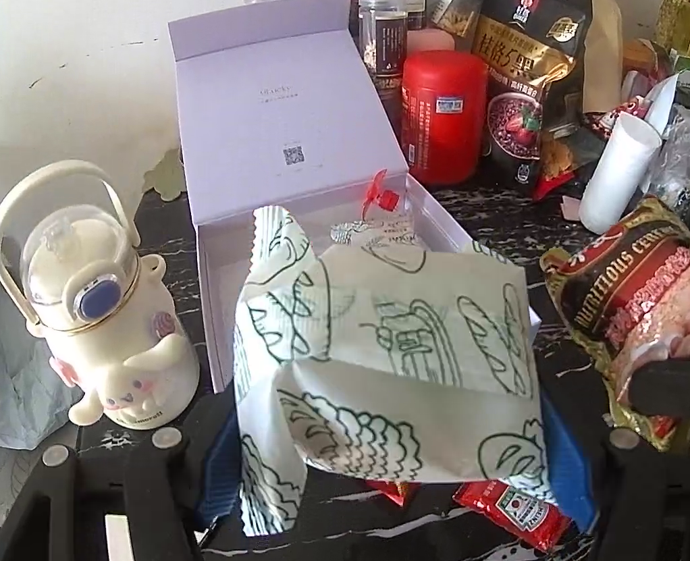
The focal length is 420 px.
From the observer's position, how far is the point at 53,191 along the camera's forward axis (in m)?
0.633

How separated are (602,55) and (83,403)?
657 millimetres

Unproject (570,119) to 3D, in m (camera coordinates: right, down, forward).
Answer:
(0.309, -0.220, 0.481)

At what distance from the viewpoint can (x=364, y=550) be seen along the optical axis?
222 mm

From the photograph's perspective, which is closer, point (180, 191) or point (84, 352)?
point (84, 352)

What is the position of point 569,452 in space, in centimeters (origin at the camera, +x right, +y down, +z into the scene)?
(4.4, 3.7, 7.0)

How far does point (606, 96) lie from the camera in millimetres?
435

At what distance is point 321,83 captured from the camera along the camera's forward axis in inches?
16.99

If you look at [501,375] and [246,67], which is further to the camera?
[246,67]

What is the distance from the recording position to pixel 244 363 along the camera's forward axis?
0.282ft

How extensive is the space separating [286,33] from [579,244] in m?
0.430

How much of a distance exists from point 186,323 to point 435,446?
1.100ft

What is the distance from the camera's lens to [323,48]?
448 millimetres

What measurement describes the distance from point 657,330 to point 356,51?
473 millimetres

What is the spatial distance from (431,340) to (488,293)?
0.022 m

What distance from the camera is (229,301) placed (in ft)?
1.245

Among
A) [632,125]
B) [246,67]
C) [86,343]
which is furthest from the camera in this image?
[246,67]

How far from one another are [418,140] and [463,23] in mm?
199

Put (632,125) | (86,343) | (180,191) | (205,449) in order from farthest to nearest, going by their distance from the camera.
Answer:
(180,191), (632,125), (86,343), (205,449)

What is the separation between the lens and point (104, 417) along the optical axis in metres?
0.297

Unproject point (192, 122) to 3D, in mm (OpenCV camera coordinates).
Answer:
(-169, -164, 403)

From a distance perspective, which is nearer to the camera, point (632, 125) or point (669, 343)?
point (669, 343)

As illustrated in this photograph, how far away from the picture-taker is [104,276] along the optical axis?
19.8 cm
